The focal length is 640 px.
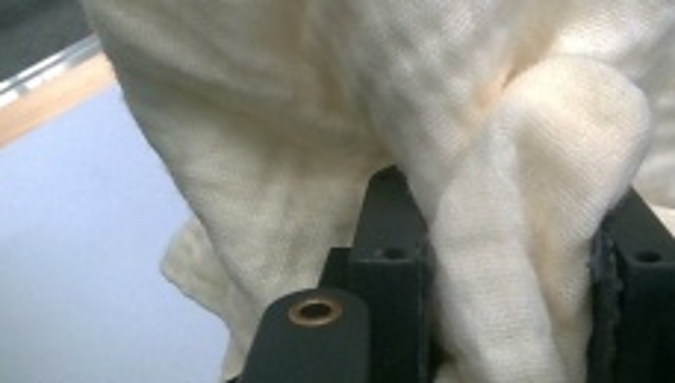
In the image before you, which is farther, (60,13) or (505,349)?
(60,13)

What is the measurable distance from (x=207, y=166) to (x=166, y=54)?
1.9 centimetres

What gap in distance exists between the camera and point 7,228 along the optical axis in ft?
1.19

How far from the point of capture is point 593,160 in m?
0.08

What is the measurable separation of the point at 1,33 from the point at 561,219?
1462 mm

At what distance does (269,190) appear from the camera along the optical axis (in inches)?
4.43

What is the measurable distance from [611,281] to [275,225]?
0.188 feet

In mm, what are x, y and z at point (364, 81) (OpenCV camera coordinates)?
(4, -16, 95)

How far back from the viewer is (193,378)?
1.032 feet

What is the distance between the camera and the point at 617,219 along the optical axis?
86mm

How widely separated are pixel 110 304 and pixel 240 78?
0.26m

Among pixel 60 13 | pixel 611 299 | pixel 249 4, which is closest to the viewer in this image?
pixel 611 299

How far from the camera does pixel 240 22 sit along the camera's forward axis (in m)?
0.10

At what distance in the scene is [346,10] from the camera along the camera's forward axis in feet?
0.30

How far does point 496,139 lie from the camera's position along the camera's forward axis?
8.9cm

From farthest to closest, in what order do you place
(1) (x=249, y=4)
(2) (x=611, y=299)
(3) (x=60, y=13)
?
(3) (x=60, y=13), (1) (x=249, y=4), (2) (x=611, y=299)

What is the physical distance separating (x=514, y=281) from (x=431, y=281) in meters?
0.01

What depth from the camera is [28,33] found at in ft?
4.46

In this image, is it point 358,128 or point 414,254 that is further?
point 358,128

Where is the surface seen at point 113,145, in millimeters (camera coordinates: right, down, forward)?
(-123, -25, 389)

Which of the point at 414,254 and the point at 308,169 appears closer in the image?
the point at 414,254

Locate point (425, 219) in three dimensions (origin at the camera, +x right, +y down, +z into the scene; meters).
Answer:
(0.013, 0.004, 0.093)

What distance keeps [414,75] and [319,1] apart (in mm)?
18
